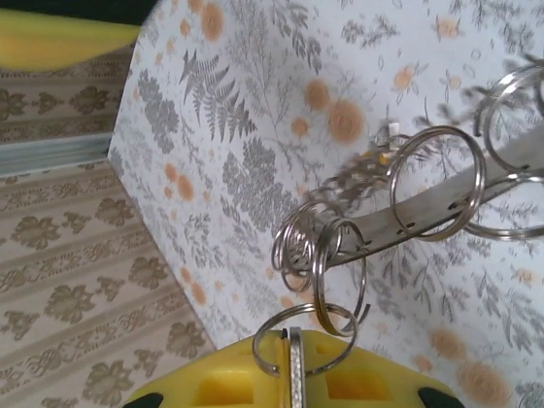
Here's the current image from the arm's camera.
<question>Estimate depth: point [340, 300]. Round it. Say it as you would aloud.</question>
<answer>Forty-one centimetres.</answer>
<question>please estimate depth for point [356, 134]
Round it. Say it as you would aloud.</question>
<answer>Thirty-five centimetres.</answer>
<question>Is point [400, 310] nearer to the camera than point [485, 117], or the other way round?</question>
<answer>Point [485, 117].</answer>
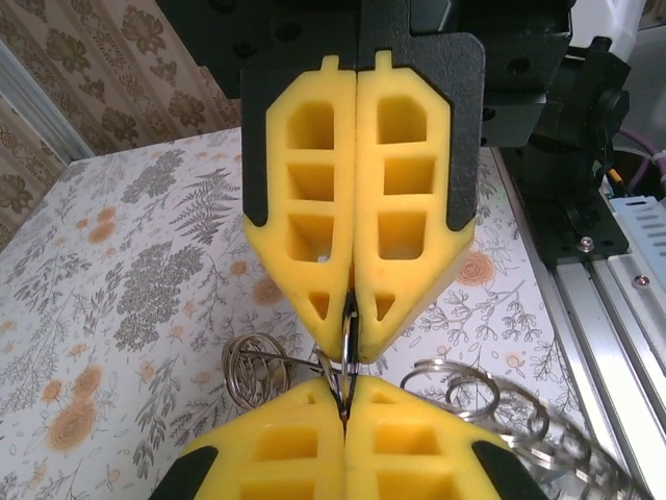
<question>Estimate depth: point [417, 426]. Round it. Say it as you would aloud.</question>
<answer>Seven centimetres.</answer>
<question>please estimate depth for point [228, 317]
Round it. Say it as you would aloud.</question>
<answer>Forty-one centimetres.</answer>
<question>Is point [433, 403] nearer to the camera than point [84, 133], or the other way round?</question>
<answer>Point [433, 403].</answer>
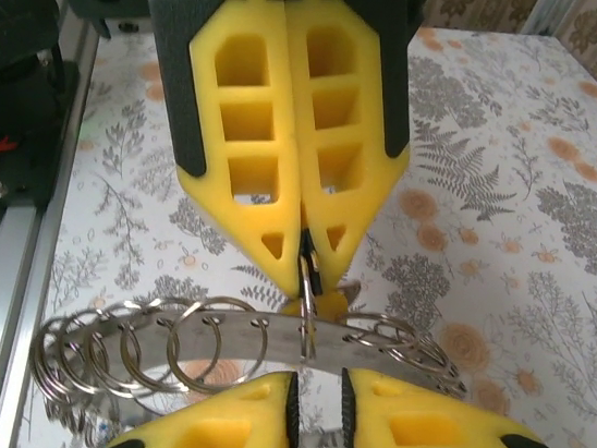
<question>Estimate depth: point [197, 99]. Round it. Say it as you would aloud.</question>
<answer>Nine centimetres.</answer>
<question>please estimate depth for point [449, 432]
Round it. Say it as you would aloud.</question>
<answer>Seven centimetres.</answer>
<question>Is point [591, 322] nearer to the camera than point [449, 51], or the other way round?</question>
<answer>Point [591, 322].</answer>
